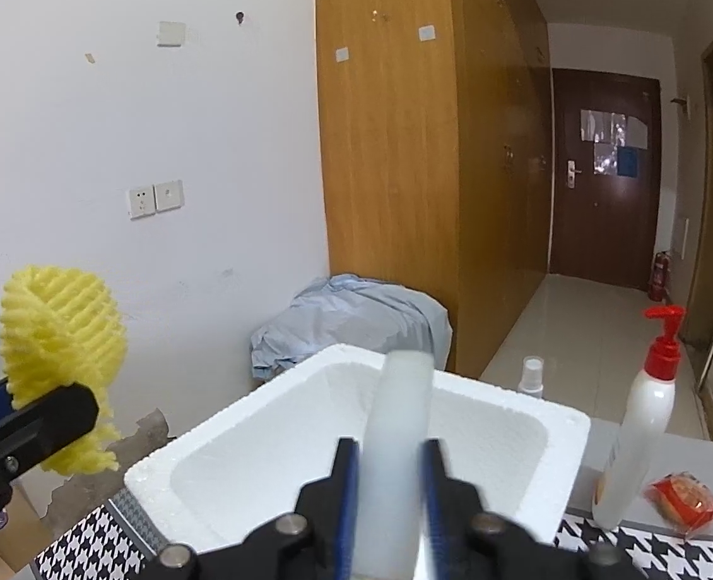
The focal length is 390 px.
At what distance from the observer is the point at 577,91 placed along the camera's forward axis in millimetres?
2810

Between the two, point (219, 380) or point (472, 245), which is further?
point (472, 245)

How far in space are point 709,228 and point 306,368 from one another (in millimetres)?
2710

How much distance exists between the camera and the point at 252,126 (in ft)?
4.056

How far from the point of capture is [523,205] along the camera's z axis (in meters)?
2.192

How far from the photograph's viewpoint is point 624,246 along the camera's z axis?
2952 mm

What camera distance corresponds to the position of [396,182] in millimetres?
1399

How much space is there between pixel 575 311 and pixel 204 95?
2.696 metres

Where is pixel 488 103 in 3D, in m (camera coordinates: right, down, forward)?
(0.533, -0.814, 1.444)

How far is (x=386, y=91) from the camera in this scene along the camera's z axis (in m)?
1.301

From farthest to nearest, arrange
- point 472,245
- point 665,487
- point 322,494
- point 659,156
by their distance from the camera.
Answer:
point 659,156 > point 472,245 > point 665,487 > point 322,494

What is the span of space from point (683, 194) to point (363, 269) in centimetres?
278.7

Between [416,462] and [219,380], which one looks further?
[219,380]

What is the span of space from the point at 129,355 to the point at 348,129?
1.118 metres

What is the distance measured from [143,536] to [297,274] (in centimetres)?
129.7

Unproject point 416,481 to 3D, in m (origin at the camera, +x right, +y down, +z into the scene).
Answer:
(0.019, 0.061, 0.112)

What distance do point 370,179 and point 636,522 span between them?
1394mm

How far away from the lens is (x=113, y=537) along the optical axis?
0.269 meters

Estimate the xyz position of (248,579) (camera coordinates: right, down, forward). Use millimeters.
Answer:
(-22, 53, 55)

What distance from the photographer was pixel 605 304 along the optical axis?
2670 mm

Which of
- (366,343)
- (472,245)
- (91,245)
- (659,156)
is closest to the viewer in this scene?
(91,245)

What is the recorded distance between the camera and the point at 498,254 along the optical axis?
5.954 feet

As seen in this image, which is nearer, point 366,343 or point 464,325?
point 366,343
